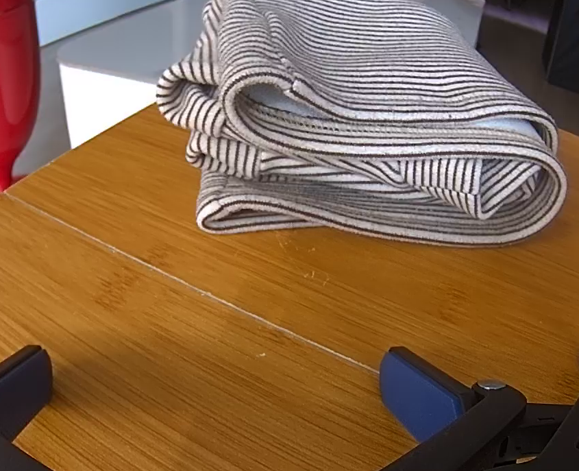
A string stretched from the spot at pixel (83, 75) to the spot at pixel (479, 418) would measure 73 cm.
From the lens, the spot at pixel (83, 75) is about 68 cm away.
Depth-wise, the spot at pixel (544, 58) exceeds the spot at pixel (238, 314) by 208 cm.
